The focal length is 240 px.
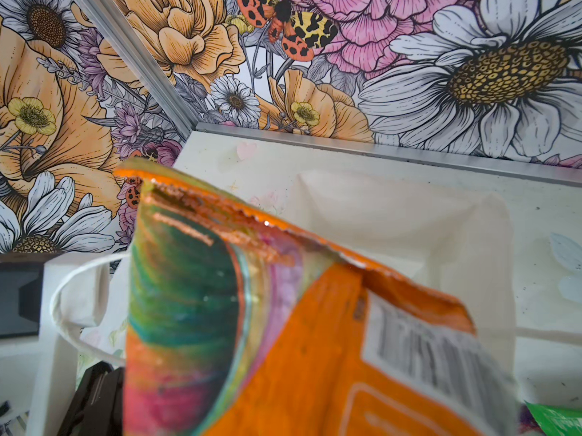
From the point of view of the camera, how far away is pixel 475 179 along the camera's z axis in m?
0.424

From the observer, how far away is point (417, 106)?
0.414 meters

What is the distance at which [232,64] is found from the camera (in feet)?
1.548

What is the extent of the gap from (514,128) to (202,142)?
1.949 feet

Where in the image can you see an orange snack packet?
(299, 339)

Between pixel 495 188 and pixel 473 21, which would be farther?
pixel 495 188

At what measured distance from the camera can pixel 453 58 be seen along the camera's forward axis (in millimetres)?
341

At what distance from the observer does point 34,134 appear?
0.392m

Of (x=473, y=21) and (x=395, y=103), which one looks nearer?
(x=473, y=21)

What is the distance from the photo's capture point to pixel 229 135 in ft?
2.040

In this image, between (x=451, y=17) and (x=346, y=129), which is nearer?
(x=451, y=17)

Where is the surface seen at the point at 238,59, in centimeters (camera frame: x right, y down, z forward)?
(-10.1, -27.4, 45.8)

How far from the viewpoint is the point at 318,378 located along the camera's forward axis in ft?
0.202

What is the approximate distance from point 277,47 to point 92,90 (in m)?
0.380

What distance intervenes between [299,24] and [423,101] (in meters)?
0.214

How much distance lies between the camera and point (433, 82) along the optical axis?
0.374m

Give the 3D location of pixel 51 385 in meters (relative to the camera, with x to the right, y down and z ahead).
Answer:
(-0.102, 0.067, 0.090)

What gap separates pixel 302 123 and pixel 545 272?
0.440 metres
